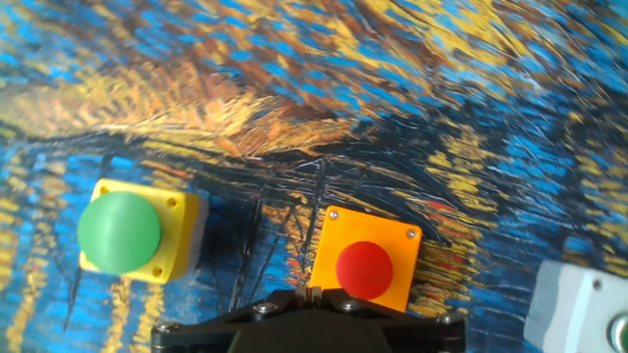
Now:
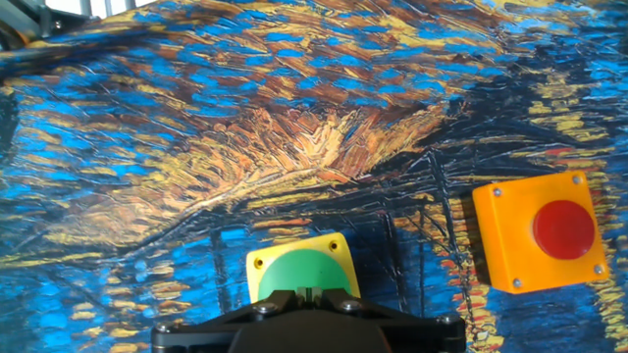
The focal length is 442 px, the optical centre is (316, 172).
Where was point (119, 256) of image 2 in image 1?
[27, 143]
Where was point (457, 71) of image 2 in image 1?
[379, 96]
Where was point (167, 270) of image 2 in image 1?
[59, 169]
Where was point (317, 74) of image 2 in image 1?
[251, 50]
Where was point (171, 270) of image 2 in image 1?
[62, 171]
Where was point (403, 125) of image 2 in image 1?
[309, 126]
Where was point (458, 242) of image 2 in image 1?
[311, 249]
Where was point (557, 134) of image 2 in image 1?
[446, 191]
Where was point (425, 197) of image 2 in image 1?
[300, 198]
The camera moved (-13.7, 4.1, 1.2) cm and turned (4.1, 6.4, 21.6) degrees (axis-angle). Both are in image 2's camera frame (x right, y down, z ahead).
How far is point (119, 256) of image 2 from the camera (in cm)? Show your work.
In image 1: (27, 143)
Lens distortion: small
Without the rotation = (27, 143) rotated by (-4.1, -6.4, -21.6) degrees = (-34, 301)
Shift in x = -34 - 119 = -153 px
Pixels from centre = -34 - 316 = -350 px
Depth = (focal length * move right - pixels from centre * move ahead) / shift = (442 * (-13.7) - (-350) * 1.2) / (-153) = (-6055.4 - (-420)) / (-153) = -5635.4 / (-153) = 36.8 cm
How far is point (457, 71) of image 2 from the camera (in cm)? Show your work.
In image 1: (379, 96)
Lens distortion: small
Without the rotation = (379, 96) rotated by (-4.1, -6.4, -21.6) degrees = (304, 120)
Shift in x = 304 - 457 = -153 px
Pixels from centre = 304 - 316 = -12 px
Depth = (focal length * move right - pixels from centre * move ahead) / shift = (442 * (-13.7) - (-12) * 1.2) / (-153) = (-6055.4 - (-14.4)) / (-153) = -6041 / (-153) = 39.5 cm
